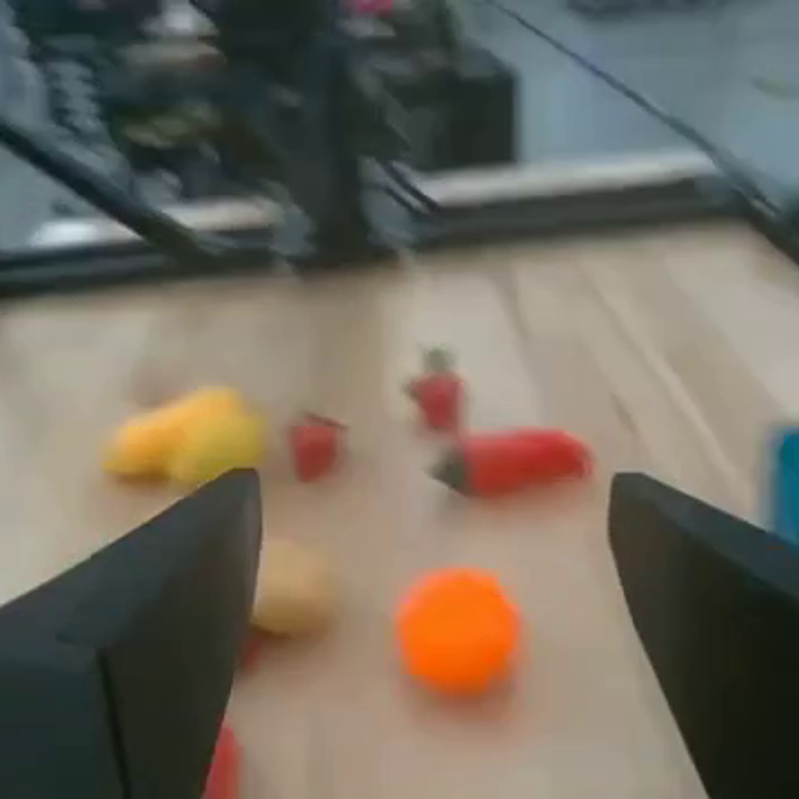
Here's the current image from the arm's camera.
* **the orange at <458, 629> left/right of gripper:** right
* **depth to the orange at <458, 629> (centimetres):** 28.6
* **Wrist-cam up/down from the gripper axis toward the orange at <458, 629>:** down
